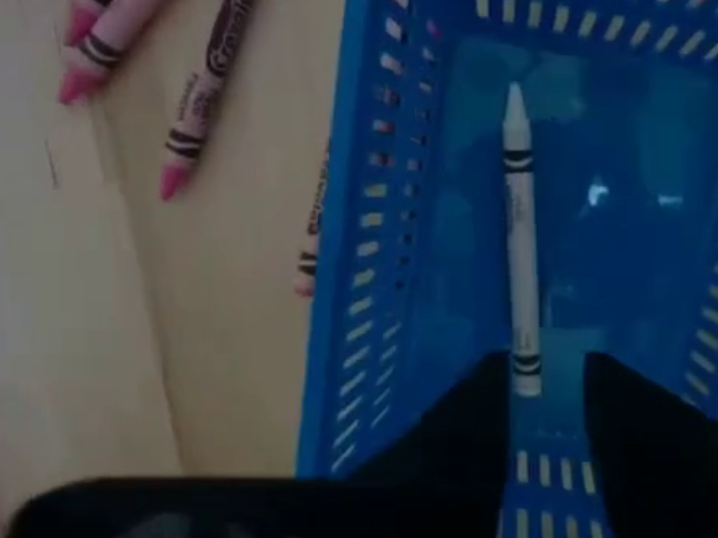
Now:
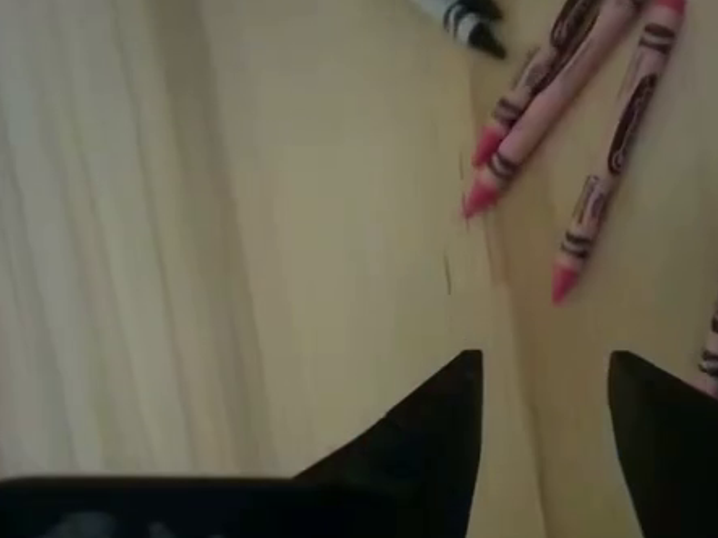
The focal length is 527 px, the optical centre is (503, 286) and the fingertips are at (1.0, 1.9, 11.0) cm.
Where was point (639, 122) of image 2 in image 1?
[244, 26]
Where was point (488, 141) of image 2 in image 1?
[82, 19]
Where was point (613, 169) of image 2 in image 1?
[214, 68]
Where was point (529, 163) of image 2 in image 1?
[134, 52]
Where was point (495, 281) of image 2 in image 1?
[107, 178]
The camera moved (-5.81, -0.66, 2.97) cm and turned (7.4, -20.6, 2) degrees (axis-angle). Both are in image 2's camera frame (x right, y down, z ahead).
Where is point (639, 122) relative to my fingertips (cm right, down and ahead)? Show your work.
Match in image 1: (244, 26)
Lens distortion: small
With the camera's turn undone = (244, 26) rotated by (-7.4, 20.6, -2) degrees = (452, 132)
Disparity in x = 452 - 639 = -187 px
Pixels from centre = 452 - 503 = -51 px
Depth = (focal length · move right - pixels from centre · move ahead) / disparity = (527 · (-5.81) - (-51) · 2.97) / (-187) = (-3061.87 - (-151.47)) / (-187) = -2910.4 / (-187) = 15.6 cm
Right of the camera = (x - centre x) · depth / focal length = (639 - 503) · 15.6 / 527 = 4.0 cm
Down from the camera = (y - centre y) · depth / focal length = (122 - 286) · 15.6 / 527 = -4.9 cm
From the fingertips = (right, down, depth) - fingertips = (4.0, -4.9, 15.6) - (1.0, 1.9, 11.0) = (3.0, -6.8, 4.6) cm
Between the fingers? no
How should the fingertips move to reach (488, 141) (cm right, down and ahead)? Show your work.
Match in image 1: (82, 19)
Lens distortion: small
With the camera's turn undone = (82, 19) rotated by (-7.4, 20.6, -2) degrees = (337, 147)
Disparity in x = 337 - 488 = -151 px
Pixels from centre = 337 - 503 = -166 px
Depth = (focal length · move right - pixels from centre · move ahead) / disparity = (527 · (-5.81) - (-166) · 2.97) / (-151) = (-3061.87 - (-493.02)) / (-151) = -2568.85 / (-151) = 17.0 cm
Right of the camera = (x - centre x) · depth / focal length = (488 - 503) · 17.0 / 527 = -0.5 cm
Down from the camera = (y - centre y) · depth / focal length = (141 - 286) · 17.0 / 527 = -4.7 cm
From the fingertips = (right, down, depth) - fingertips = (-0.5, -4.7, 17.0) - (1.0, 1.9, 11.0) = (-1.5, -6.6, 6.0) cm
Between the fingers? no
